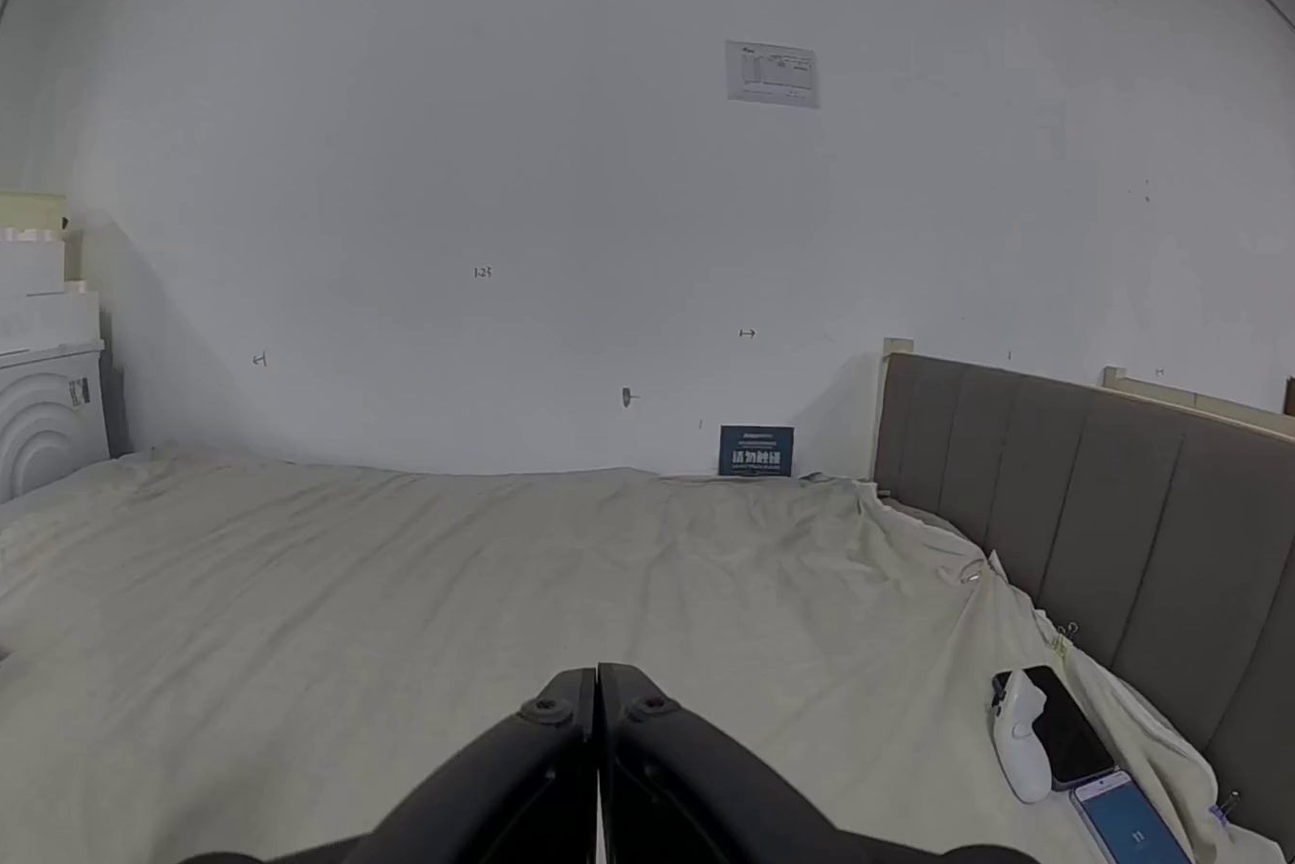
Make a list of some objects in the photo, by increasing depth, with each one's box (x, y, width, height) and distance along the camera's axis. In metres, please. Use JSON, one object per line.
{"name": "white game controller", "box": [992, 669, 60, 135], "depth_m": 0.314}
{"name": "dark blue sign", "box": [718, 426, 76, 50], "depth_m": 1.255}

